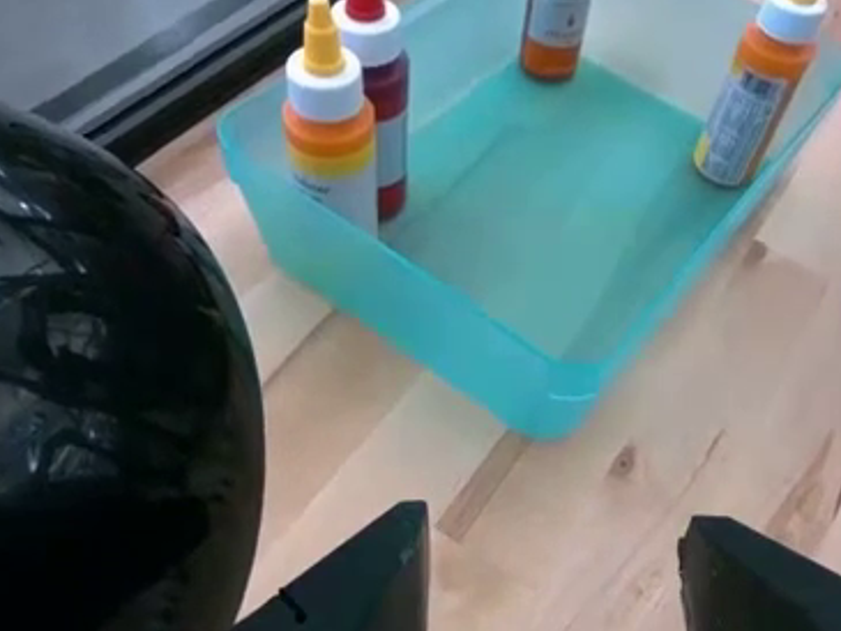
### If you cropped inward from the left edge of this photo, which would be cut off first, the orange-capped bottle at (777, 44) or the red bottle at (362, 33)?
the red bottle

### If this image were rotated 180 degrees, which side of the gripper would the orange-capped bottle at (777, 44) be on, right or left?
left

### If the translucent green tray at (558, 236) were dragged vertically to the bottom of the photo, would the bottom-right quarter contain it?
yes

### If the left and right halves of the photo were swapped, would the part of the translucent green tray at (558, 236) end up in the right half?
no

